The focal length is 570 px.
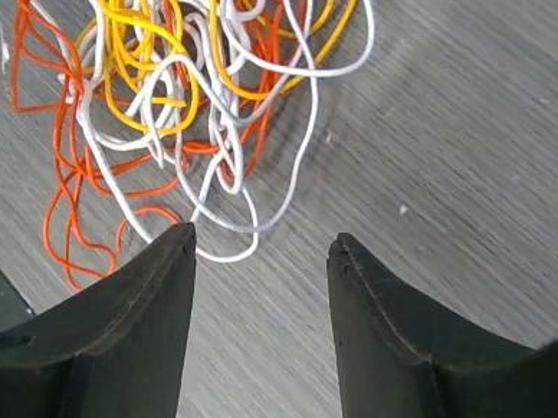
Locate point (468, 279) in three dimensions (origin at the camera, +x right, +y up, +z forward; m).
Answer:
(0.060, -0.022, 0.180)

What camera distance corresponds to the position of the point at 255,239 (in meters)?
0.20

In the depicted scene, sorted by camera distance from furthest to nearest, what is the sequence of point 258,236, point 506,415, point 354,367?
point 258,236, point 354,367, point 506,415

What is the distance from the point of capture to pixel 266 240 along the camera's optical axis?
0.21 metres

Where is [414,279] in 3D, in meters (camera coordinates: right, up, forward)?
(0.045, -0.023, 0.188)

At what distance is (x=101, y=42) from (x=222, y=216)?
78mm

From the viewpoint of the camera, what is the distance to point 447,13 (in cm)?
16.5

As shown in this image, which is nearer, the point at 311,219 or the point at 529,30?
the point at 529,30

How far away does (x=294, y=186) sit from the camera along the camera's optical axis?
0.653 ft

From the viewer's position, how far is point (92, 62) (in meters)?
0.21

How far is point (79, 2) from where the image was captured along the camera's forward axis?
22.9 centimetres

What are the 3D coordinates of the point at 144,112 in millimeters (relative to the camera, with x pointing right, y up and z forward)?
(-45, 33, 188)

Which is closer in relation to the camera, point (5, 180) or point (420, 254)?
point (420, 254)

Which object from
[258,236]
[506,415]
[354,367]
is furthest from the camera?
[258,236]

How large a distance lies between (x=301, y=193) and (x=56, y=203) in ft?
0.42

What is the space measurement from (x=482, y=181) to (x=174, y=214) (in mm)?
120

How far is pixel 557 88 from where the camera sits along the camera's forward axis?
156 millimetres

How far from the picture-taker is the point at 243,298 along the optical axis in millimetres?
223

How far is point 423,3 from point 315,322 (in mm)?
116

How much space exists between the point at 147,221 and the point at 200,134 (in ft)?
0.16

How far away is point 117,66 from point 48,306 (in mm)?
141

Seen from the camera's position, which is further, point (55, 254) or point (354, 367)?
point (55, 254)

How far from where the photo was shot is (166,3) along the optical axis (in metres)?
0.18
